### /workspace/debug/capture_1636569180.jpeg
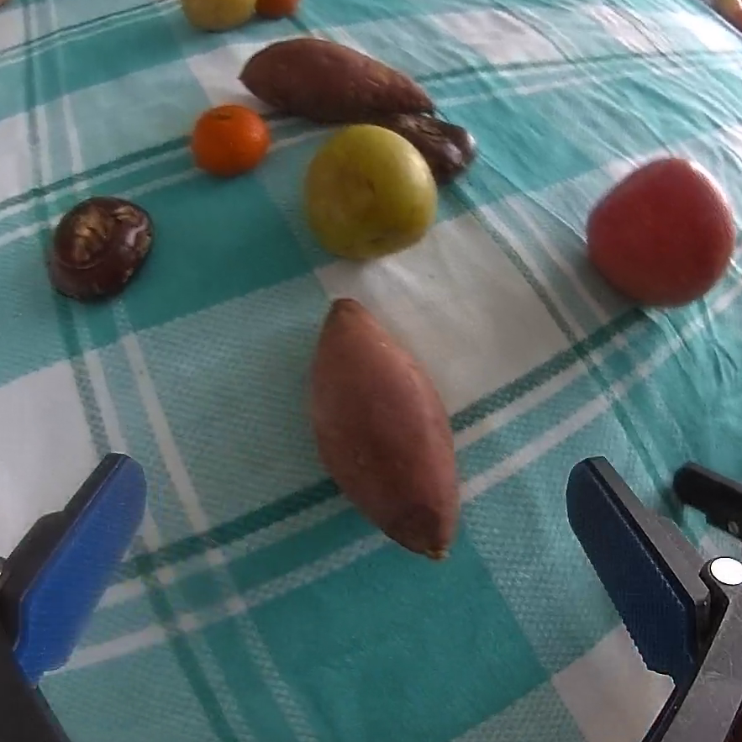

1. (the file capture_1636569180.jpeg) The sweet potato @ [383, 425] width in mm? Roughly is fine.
37 millimetres
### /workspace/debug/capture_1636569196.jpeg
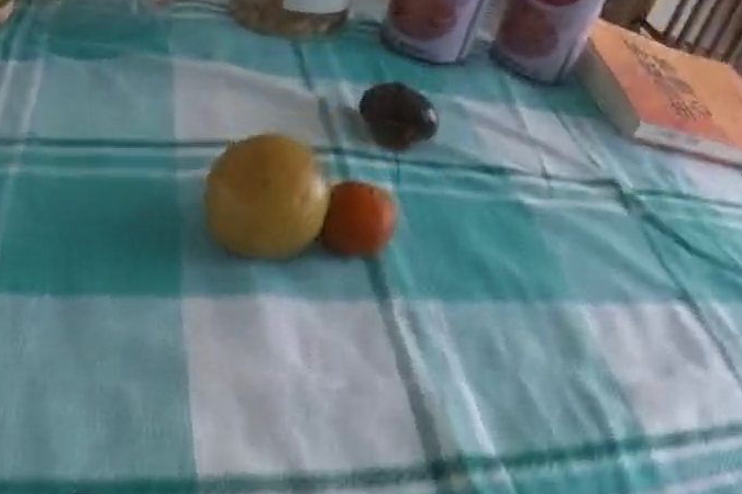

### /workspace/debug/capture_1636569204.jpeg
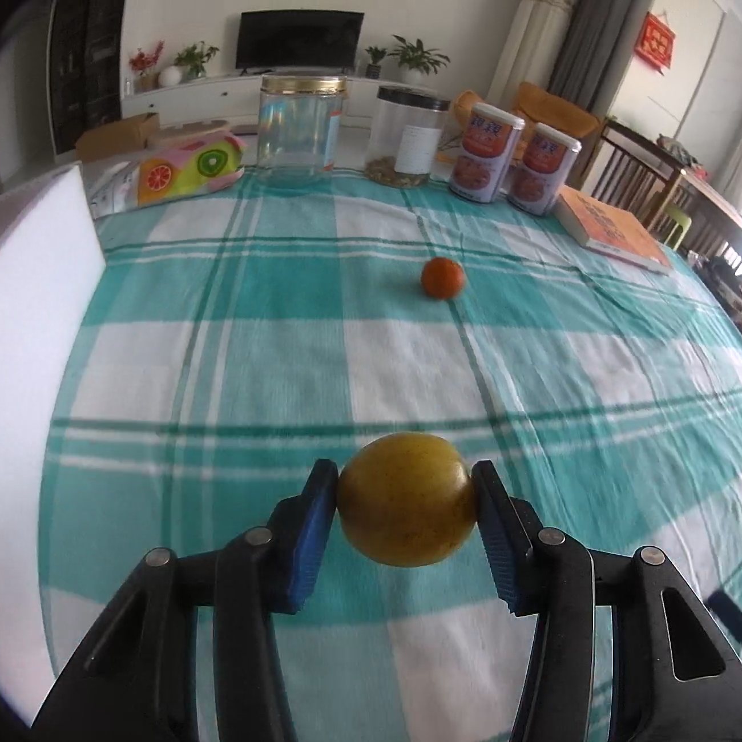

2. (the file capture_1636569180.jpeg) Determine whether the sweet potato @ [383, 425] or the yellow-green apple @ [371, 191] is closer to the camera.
The sweet potato
